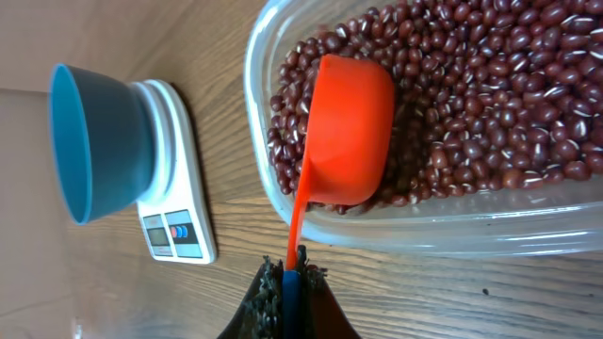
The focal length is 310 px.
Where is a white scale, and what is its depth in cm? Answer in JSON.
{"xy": [172, 210], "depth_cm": 34.5}
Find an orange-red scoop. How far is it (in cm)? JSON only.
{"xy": [350, 121], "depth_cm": 11.0}
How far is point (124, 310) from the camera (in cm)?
57.7
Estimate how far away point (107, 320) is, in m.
0.671
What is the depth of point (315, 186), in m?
0.116
